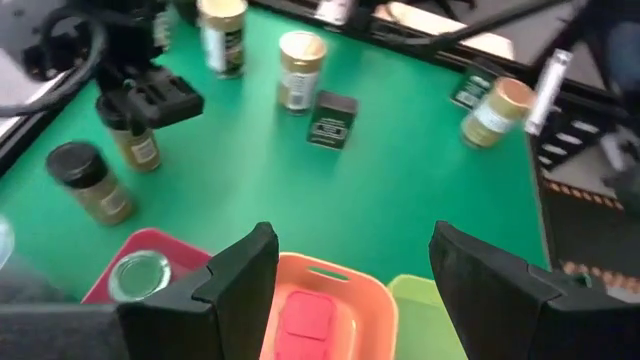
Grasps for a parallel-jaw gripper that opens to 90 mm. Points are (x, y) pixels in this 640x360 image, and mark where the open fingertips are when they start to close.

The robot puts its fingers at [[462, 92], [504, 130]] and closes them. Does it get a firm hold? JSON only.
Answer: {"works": false, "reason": "slips"}

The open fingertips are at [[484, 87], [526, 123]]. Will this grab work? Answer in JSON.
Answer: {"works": true}

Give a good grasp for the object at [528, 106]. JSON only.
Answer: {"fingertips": [[481, 90], [526, 123]]}

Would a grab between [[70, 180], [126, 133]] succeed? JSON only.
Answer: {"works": false, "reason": "finger_hits_object"}

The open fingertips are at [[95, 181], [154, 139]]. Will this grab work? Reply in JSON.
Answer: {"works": false, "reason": "finger_hits_object"}

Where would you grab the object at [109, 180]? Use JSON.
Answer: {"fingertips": [[51, 195], [119, 159]]}

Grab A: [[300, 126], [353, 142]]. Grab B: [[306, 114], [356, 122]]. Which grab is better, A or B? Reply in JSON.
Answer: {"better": "B", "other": "misses"}

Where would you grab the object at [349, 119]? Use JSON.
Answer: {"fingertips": [[300, 109], [362, 123]]}

